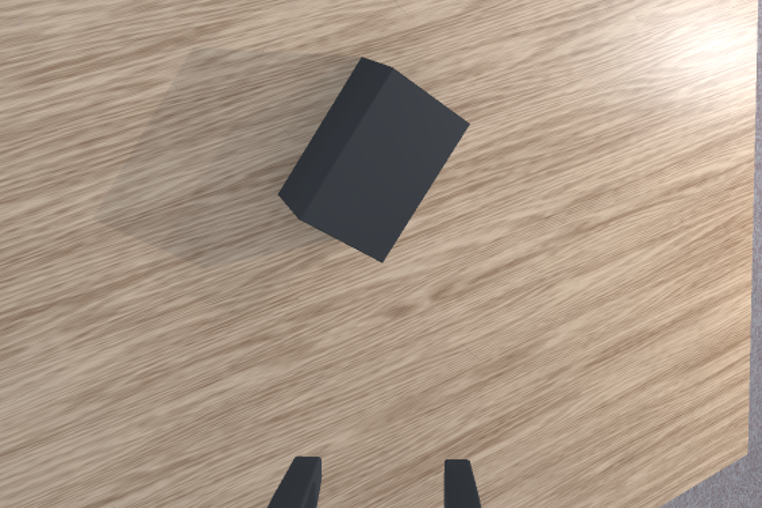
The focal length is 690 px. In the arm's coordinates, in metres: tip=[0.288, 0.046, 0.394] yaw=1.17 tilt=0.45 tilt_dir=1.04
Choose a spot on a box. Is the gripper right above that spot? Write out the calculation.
Box: pixel (372, 160)
Going straight down, the gripper lands at: (194, 152)
Gap right in the image ≈ 0.096 m
Gap up in the image ≈ -0.002 m
Image right, in the arm's axes = (cos(yaw), sin(yaw)) = (cos(1.17), sin(1.17)) = (0.390, 0.921)
Image up, in the arm's axes = (-sin(yaw), cos(yaw)) = (-0.921, 0.390)
Move = gap right × image right + gap up × image up = 0.096 × (0.390, 0.921) + (-0.002) × (-0.921, 0.390) = (0.039, 0.088) m
Target = tip + move = (0.288, 0.046) + (0.039, 0.088) = (0.327, 0.134) m
Length of the move = √(0.039² + 0.088²) = 0.096 m
Lined up (within 0.02 m)? 0.096 ≥ 0.02, so no
